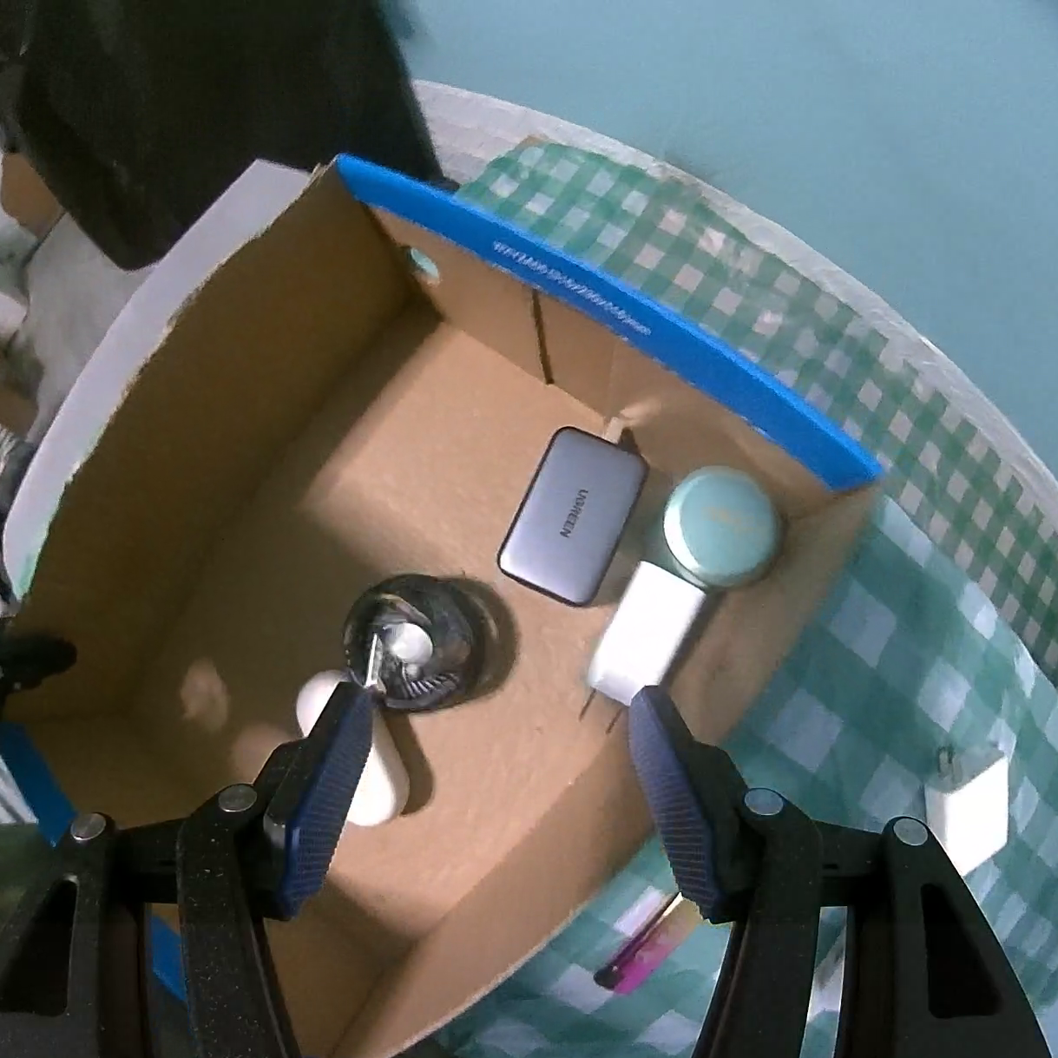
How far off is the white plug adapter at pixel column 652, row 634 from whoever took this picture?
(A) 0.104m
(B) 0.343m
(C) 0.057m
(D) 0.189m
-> D
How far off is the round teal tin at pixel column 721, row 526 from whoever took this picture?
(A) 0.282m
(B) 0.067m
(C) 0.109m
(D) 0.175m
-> D
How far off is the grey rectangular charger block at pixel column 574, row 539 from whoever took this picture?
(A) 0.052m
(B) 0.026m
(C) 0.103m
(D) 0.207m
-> D
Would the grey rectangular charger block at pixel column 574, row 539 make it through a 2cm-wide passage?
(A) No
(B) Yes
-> A
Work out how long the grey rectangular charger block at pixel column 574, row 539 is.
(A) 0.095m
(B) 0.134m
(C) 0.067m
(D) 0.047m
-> C
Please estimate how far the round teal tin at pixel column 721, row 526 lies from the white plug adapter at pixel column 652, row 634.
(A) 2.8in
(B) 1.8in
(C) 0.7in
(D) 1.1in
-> B
